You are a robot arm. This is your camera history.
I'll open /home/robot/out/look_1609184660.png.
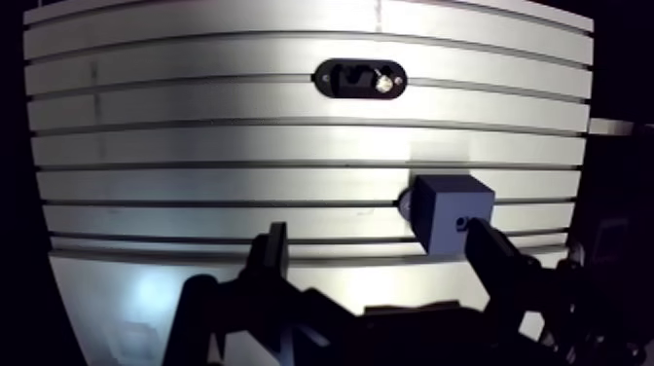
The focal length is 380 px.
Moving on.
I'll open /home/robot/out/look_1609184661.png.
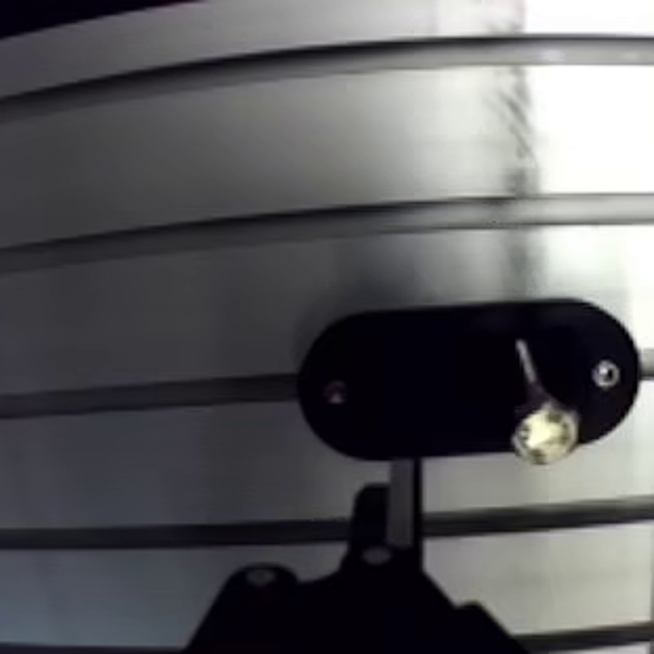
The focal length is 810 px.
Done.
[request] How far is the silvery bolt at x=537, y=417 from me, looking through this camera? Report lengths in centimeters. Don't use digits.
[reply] twenty centimetres
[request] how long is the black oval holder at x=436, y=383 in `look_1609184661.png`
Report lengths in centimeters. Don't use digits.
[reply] eleven centimetres
